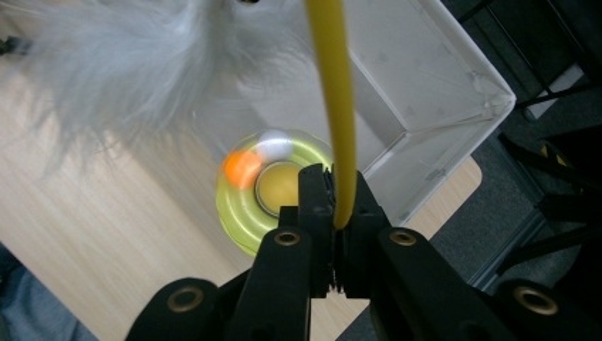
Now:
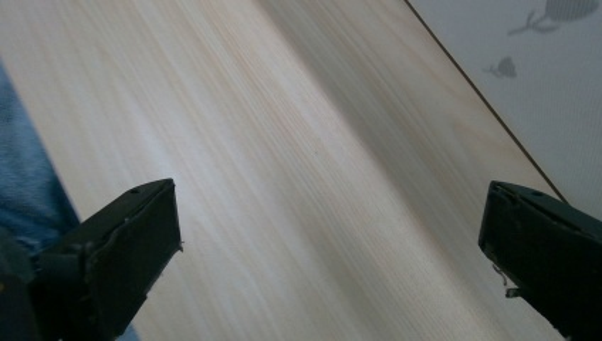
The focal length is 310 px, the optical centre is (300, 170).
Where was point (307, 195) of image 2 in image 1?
[144, 224]
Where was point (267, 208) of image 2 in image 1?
[124, 233]
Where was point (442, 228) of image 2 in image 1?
[208, 229]
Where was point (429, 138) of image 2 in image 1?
[200, 190]
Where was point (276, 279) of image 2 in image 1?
[133, 265]
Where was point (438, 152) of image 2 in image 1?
[204, 196]
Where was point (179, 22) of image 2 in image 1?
[57, 140]
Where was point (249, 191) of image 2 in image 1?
[113, 227]
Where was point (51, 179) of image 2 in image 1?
out of view
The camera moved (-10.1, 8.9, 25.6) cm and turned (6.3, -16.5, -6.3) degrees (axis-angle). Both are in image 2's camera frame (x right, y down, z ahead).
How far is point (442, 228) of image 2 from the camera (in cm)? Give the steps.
Match in image 1: (208, 229)
Lens distortion: small
With the camera's turn undone = (208, 229) rotated by (-6.3, 16.5, 6.3) degrees = (291, 256)
Disparity in x = 291 − 442 = -151 px
Pixels from centre = 291 − 300 = -9 px
Depth = (focal length × move right − pixels from centre × move ahead) / disparity = (310 × (-10.1) − (-9) × 25.6) / (-151) = (-3131 − (-230.4)) / (-151) = -2900.6 / (-151) = 19.2 cm
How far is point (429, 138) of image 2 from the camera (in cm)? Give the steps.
Match in image 1: (200, 190)
Lens distortion: small
With the camera's turn undone = (200, 190) rotated by (-6.3, 16.5, 6.3) degrees = (289, 217)
Disparity in x = 289 − 429 = -140 px
Pixels from centre = 289 − 300 = -11 px
Depth = (focal length × move right − pixels from centre × move ahead) / disparity = (310 × (-10.1) − (-11) × 25.6) / (-140) = (-3131 − (-281.6)) / (-140) = -2849.4 / (-140) = 20.4 cm
